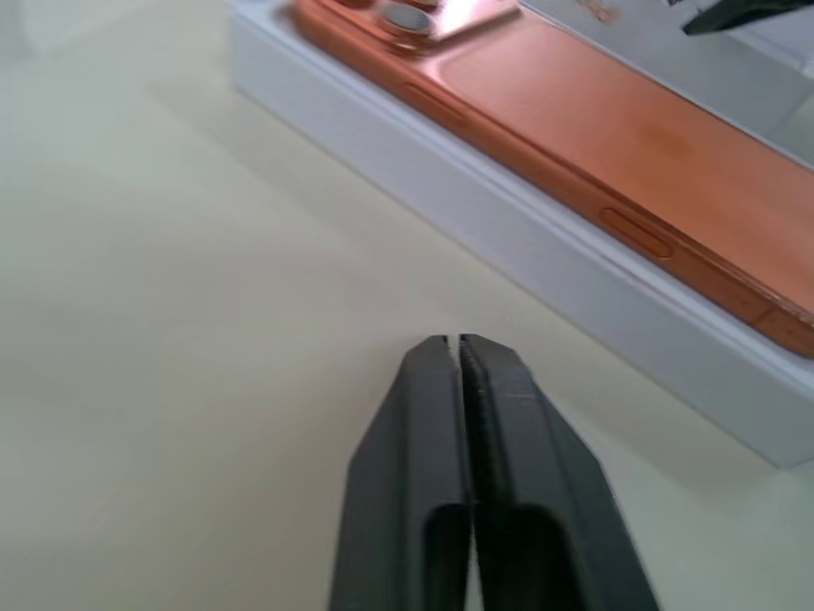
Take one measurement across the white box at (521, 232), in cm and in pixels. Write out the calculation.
Actual size ≈ 2.1 cm
Endpoints: (497, 268), (547, 196)
Apparent size = √((547 − 497)² + (268 − 196)²) = 88 px
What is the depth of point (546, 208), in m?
0.111
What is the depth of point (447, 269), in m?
0.121
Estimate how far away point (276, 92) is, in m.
0.134
